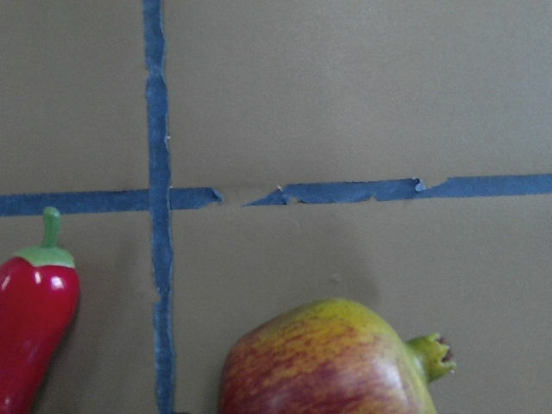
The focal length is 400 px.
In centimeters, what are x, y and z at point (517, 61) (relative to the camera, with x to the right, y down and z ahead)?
(12.1, -7.3, 20.0)

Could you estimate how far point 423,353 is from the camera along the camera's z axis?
15.8 cm

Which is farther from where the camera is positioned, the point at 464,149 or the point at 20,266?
the point at 464,149

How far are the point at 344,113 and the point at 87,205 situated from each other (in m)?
0.128

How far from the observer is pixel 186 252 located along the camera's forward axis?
0.604 ft

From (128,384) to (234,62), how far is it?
0.513 ft

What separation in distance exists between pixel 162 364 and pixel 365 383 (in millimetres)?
96

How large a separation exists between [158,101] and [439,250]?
151mm

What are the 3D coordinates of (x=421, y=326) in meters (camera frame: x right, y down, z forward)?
(0.068, 0.057, 0.188)

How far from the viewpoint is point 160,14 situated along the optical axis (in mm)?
191

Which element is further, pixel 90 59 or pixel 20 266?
pixel 90 59

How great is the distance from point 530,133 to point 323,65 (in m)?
0.109

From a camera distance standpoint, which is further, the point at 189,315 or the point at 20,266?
the point at 189,315

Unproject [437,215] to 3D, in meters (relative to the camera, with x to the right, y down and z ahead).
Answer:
(0.077, 0.005, 0.192)

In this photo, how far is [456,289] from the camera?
7.50 inches

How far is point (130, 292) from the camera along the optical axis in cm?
18.1

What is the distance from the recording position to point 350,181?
19.1cm

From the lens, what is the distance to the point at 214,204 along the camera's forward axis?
0.612 ft

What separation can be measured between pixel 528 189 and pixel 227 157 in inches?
5.83

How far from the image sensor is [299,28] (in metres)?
0.195

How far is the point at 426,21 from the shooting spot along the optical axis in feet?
0.652
